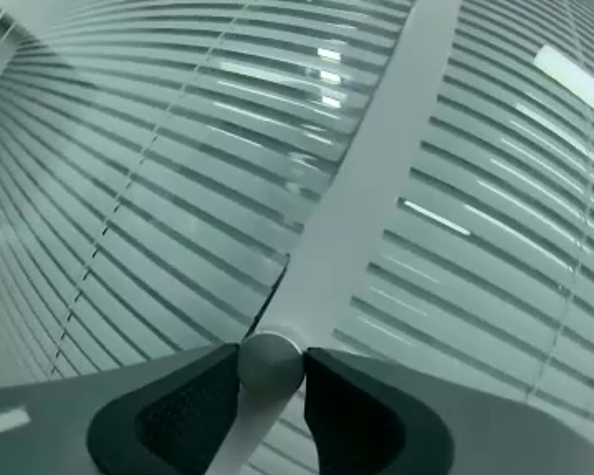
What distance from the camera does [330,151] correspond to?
0.529 ft

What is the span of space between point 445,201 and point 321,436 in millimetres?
141

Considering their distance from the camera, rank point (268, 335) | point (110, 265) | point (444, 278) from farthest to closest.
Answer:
point (110, 265)
point (444, 278)
point (268, 335)

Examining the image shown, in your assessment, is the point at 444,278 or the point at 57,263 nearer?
the point at 444,278

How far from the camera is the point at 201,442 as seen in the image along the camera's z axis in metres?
0.07

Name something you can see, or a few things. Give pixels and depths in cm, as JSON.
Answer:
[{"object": "round grey knob", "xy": [272, 358], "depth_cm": 10.2}, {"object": "pale frame bar", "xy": [386, 146], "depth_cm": 12.6}]

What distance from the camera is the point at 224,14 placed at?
0.20 meters

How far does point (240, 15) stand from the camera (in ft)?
0.65

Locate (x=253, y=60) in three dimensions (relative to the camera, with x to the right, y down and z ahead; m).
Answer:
(-0.035, -0.152, 0.185)

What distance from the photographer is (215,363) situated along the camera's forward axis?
8.2cm

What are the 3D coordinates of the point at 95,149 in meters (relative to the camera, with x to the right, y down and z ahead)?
(-0.201, -0.088, 0.198)

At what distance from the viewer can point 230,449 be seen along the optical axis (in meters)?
0.11

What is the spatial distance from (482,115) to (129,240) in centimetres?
28.0

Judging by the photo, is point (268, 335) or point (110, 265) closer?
point (268, 335)

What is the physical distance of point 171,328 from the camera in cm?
15.8

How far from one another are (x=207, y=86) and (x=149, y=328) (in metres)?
0.20

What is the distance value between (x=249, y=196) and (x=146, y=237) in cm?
8.8

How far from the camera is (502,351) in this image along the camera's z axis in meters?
0.12
